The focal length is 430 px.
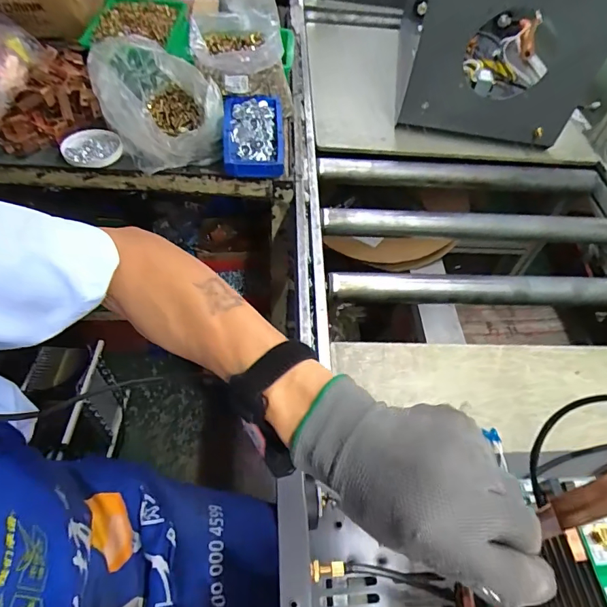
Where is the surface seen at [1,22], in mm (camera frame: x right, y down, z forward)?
(-548, -508, 784)

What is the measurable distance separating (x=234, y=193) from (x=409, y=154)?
1.211 feet

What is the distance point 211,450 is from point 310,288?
756 millimetres

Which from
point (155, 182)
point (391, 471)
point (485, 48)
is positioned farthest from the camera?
point (485, 48)

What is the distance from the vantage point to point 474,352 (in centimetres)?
59.4

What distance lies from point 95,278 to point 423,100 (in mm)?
741

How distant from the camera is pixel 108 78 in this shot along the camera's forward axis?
2.378 feet

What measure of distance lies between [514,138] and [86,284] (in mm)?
870

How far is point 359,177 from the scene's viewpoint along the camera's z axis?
2.814ft

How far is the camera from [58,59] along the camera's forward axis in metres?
0.802

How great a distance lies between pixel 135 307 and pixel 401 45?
3.828 feet

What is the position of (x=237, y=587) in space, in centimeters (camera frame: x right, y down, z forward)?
(-7.4, 31.7, 48.4)

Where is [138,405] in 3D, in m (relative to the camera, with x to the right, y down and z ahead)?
(-0.489, 0.304, 1.284)

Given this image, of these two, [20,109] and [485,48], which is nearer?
[20,109]

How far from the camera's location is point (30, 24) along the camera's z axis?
3.057 feet

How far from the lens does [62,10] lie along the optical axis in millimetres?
901

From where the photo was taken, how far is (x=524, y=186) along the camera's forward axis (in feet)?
2.997

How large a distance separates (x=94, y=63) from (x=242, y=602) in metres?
0.824

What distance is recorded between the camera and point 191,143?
0.730 m

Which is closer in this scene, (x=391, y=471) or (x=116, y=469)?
(x=391, y=471)

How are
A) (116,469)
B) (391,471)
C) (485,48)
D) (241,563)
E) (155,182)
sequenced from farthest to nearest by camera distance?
(485,48) > (155,182) > (116,469) > (241,563) > (391,471)

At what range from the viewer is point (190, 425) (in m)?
1.242

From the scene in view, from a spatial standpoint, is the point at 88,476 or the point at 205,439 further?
the point at 205,439
